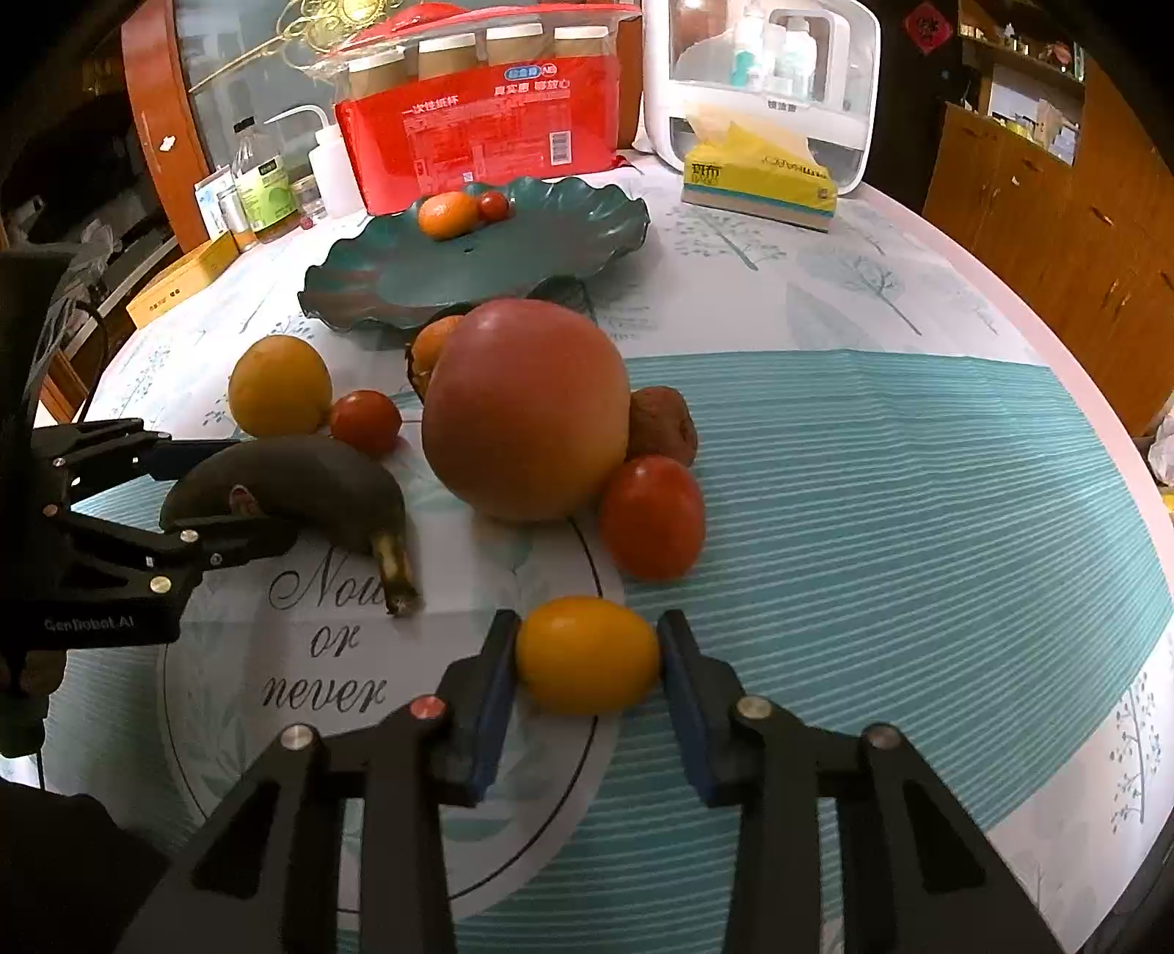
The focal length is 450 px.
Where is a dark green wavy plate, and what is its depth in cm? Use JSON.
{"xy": [393, 276], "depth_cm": 26.4}
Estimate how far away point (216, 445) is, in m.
0.155
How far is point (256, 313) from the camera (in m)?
0.280
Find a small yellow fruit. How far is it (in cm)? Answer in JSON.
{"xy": [588, 657], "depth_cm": 9.8}
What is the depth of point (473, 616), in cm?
13.5
